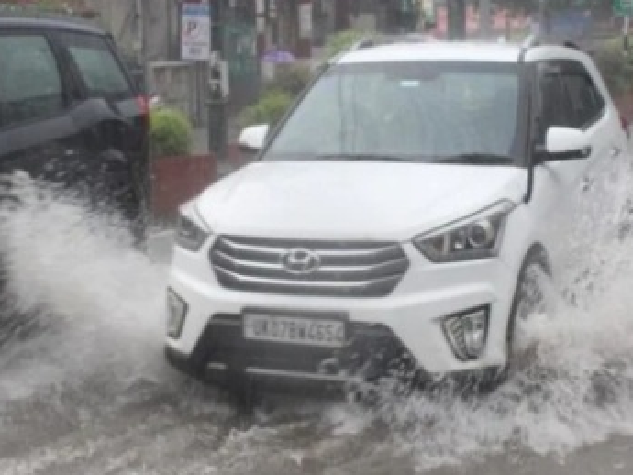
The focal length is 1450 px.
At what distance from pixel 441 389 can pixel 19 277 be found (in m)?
2.56

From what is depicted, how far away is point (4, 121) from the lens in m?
7.74

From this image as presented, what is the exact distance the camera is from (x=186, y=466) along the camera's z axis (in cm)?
598

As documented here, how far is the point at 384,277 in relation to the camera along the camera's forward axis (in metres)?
6.34

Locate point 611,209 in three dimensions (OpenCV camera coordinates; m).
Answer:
(1.71, -0.16, 8.42)

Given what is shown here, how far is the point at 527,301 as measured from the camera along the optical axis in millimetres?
6815

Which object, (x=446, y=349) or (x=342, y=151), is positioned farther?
(x=342, y=151)

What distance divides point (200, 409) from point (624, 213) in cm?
317

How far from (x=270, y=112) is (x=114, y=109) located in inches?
394

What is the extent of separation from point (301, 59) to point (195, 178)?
28.1 metres

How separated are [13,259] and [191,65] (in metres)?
22.7

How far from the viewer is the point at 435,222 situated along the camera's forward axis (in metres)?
6.45

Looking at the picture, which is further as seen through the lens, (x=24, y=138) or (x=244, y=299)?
(x=24, y=138)

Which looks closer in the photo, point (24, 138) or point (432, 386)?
point (432, 386)

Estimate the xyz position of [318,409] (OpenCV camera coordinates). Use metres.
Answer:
(0.01, 0.81, 6.77)

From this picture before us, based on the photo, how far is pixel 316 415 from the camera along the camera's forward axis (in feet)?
22.0

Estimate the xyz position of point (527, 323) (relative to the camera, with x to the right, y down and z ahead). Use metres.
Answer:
(0.99, 0.40, 6.78)

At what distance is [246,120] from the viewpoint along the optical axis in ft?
63.9

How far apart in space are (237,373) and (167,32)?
103ft

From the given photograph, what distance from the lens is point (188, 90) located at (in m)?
29.9

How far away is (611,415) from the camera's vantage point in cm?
671
